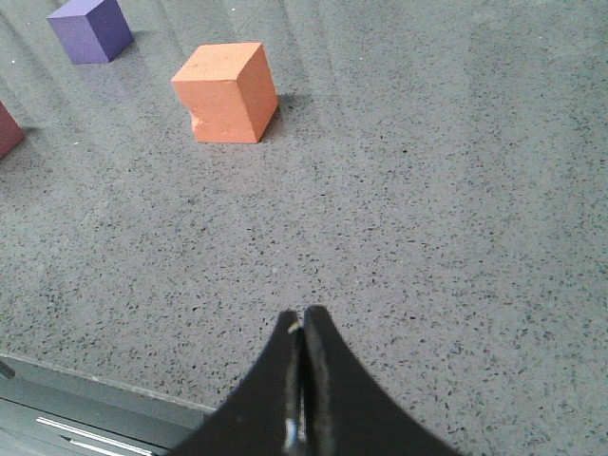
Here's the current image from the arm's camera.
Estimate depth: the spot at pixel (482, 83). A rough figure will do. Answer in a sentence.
The z-distance from the camera to the spot at pixel (482, 83) is 40 centimeters.

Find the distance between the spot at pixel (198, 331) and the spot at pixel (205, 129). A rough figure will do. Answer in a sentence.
The spot at pixel (205, 129) lies at a distance from the spot at pixel (198, 331) of about 19 centimeters.

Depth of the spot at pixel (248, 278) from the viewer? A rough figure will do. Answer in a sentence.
The spot at pixel (248, 278) has a depth from the camera of 30 centimeters.

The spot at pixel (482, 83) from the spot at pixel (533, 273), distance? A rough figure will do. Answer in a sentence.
A straight line from the spot at pixel (482, 83) to the spot at pixel (533, 273) would be 20 centimeters long.

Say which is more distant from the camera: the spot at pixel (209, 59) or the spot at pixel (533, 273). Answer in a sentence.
In this photo, of the spot at pixel (209, 59) and the spot at pixel (533, 273), the more distant one is the spot at pixel (209, 59).

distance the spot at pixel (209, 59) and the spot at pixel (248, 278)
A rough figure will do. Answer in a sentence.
As the crow flies, the spot at pixel (209, 59) to the spot at pixel (248, 278) is 20 centimeters.

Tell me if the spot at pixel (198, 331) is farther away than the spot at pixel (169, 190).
Nope.

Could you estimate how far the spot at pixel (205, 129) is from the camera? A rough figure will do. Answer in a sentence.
The estimated depth of the spot at pixel (205, 129) from the camera is 41 centimeters.

